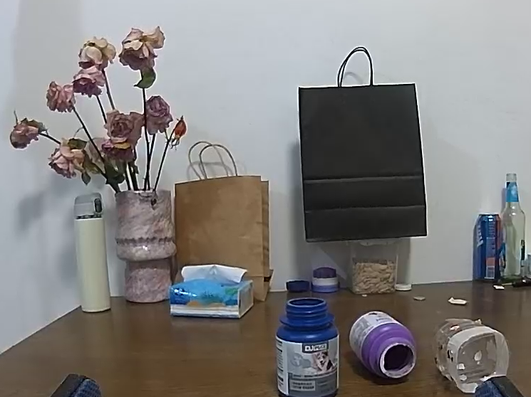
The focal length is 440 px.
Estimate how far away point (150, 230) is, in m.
0.88
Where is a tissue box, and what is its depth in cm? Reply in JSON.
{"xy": [192, 297], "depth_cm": 76.6}
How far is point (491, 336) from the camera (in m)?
0.41
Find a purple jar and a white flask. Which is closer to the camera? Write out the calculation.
Purple jar: at (382, 342), depth ≈ 45.5 cm
White flask: at (89, 207), depth ≈ 79.6 cm
Comparison: 45.5 < 79.6
Closer: purple jar
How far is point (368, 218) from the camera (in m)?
0.88
